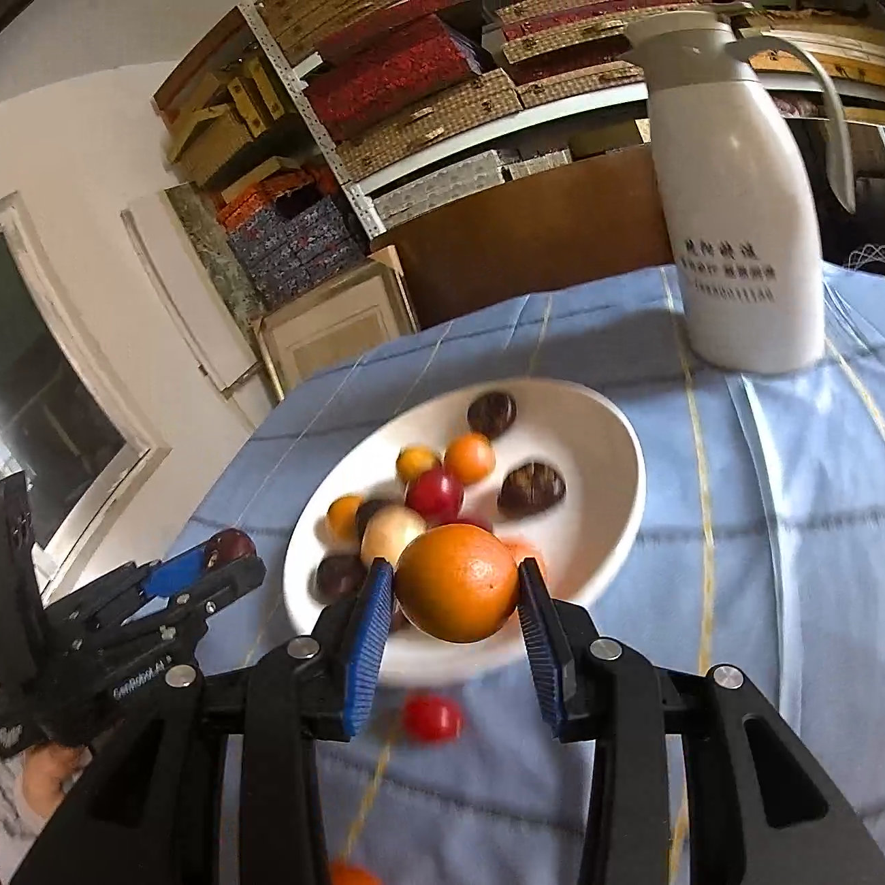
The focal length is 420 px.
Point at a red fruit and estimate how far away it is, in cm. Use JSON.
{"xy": [436, 493], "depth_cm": 27.8}
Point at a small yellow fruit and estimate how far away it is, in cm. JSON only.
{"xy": [417, 459], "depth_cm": 31.1}
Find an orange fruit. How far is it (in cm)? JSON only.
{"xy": [455, 585], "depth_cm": 10.8}
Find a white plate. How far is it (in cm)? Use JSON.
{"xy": [568, 425], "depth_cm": 30.4}
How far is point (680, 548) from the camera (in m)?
0.211
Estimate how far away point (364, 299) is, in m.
1.202
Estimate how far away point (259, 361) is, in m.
1.488
